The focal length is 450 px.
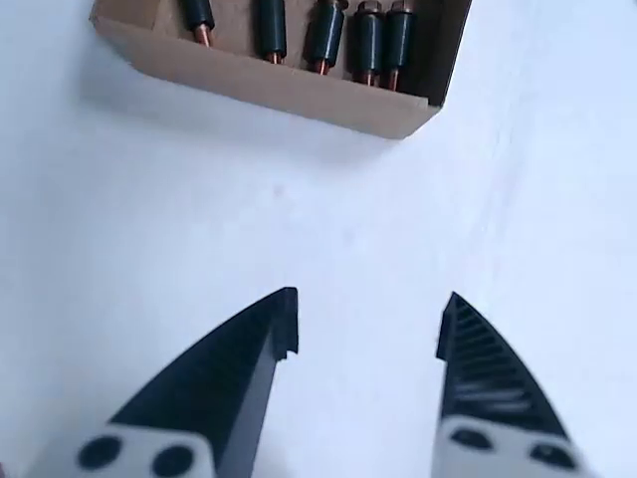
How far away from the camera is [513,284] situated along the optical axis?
11.32 inches

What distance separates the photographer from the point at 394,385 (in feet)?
0.927

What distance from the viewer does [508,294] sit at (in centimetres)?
28.7

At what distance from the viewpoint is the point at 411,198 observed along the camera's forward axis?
290 millimetres

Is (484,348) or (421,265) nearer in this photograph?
(484,348)

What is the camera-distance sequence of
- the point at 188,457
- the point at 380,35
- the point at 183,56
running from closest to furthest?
1. the point at 188,457
2. the point at 183,56
3. the point at 380,35

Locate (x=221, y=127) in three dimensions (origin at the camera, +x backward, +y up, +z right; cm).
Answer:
(-29.0, 7.2, -6.8)

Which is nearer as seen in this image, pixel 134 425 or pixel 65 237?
pixel 134 425

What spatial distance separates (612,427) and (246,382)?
28.7 centimetres

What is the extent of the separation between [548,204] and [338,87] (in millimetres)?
162

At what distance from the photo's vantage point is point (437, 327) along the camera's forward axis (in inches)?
11.22

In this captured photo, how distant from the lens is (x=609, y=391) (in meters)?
0.284

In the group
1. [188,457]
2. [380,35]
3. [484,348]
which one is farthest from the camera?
[380,35]

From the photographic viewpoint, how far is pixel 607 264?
28.9 cm

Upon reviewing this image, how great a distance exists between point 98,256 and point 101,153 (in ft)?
0.214

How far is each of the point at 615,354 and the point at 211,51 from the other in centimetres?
29.9

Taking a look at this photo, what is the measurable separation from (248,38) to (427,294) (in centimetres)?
20.1

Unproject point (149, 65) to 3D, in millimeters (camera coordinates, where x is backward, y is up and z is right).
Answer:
(-262, 101, -103)

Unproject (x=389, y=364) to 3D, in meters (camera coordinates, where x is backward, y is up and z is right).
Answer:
(-0.283, -0.079, 0.039)

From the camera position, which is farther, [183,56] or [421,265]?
[421,265]

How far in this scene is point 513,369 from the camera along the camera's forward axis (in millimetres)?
96

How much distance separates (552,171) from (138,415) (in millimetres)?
287

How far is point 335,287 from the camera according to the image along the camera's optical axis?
28.5 centimetres
